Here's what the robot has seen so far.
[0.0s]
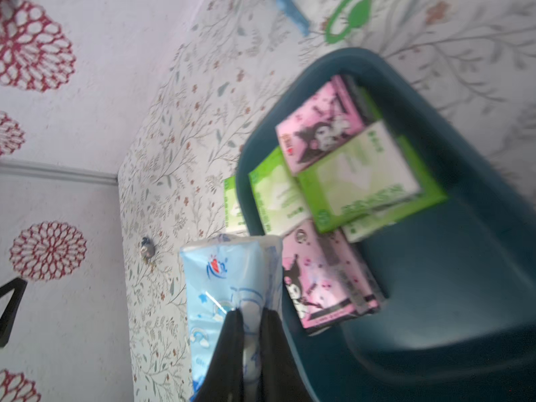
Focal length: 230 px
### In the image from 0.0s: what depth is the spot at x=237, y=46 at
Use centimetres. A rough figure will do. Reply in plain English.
Somewhere near 36 cm.

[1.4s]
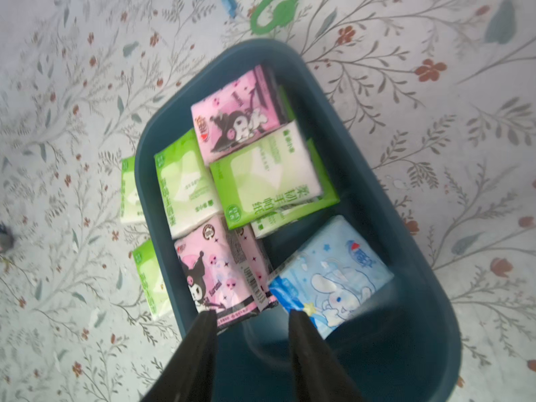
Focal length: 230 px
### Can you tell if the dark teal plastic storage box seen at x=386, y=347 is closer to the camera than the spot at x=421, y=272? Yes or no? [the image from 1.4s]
No

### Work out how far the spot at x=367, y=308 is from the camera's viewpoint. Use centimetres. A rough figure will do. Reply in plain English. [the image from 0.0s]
The depth is 18 cm.

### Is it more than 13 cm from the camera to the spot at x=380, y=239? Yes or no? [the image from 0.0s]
Yes

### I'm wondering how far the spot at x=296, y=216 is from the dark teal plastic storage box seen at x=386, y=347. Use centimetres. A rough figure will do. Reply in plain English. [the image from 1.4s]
About 11 cm, straight-line.

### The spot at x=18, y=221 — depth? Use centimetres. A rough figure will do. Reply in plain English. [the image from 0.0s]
Somewhere near 59 cm.

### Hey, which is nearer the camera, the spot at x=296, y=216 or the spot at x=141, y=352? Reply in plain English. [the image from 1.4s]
The spot at x=296, y=216, by the look of it.

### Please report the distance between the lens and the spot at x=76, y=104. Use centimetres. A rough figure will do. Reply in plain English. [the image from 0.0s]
Approximately 55 cm.

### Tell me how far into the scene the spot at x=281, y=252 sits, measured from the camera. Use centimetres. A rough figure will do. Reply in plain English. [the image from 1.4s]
21 cm.

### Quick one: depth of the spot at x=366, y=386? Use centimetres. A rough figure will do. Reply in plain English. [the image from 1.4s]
Roughly 15 cm from the viewpoint.

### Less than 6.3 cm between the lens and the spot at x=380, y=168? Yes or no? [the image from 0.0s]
No

